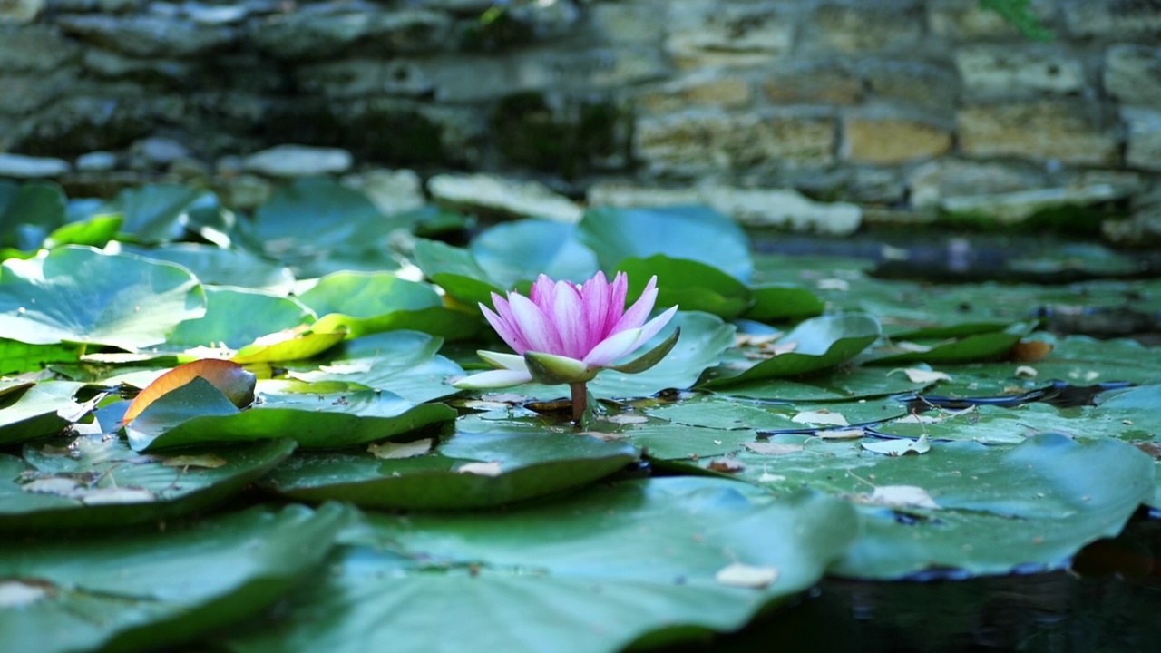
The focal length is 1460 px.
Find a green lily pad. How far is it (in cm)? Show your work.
Location: (969, 500)
Endpoints: (742, 475), (1146, 496)
Size in the image = √((1146 − 742)² + (496 − 475)²) = 405 px
Physical size ≈ 19.4 cm
Distance = focal length × physical size / size in the image = 1460 × 19.4 / 405 = 69.9 cm
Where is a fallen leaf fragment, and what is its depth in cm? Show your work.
Location: (898, 497)
Endpoints: (849, 495), (938, 504)
Size in the image = √((938 − 849)² + (504 − 495)²) = 89 px
Physical size ≈ 4.3 cm
Distance = focal length × physical size / size in the image = 1460 × 4.3 / 89 = 70.5 cm
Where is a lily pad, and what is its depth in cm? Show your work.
Location: (455, 472)
Endpoints: (268, 486), (637, 458)
Size in the image = √((637 − 268)² + (486 − 458)²) = 370 px
Physical size ≈ 17.5 cm
Distance = focal length × physical size / size in the image = 1460 × 17.5 / 370 = 69.1 cm
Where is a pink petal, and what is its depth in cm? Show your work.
Location: (493, 380)
Endpoints: (452, 384), (531, 375)
Size in the image = √((531 − 452)² + (384 − 375)²) = 80 px
Physical size ≈ 4.3 cm
Distance = focal length × physical size / size in the image = 1460 × 4.3 / 80 = 78.5 cm
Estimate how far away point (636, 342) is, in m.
0.781
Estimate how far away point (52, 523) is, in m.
0.634
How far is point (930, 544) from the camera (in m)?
0.657
